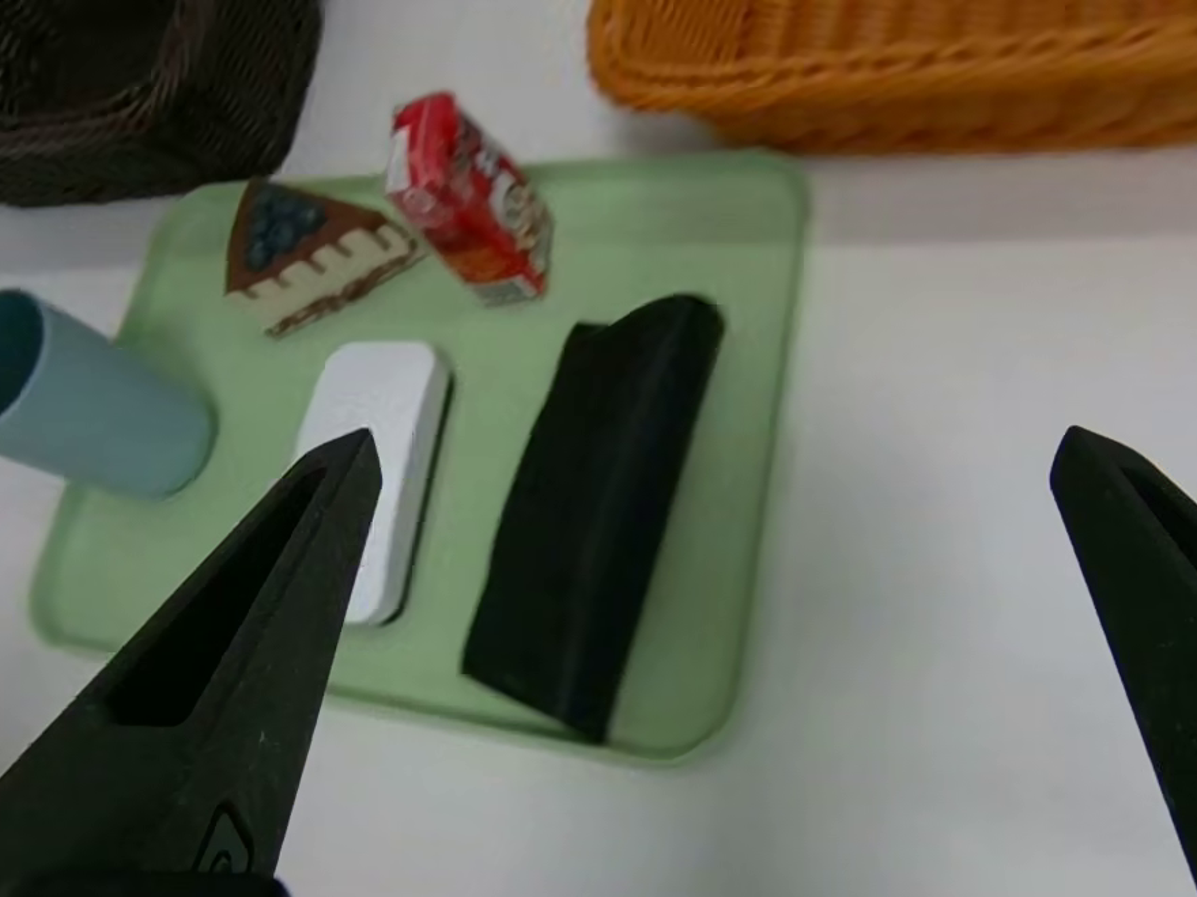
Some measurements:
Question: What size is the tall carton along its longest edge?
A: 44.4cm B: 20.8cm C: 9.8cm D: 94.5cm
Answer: C

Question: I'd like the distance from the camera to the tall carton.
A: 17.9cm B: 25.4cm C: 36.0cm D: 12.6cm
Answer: C

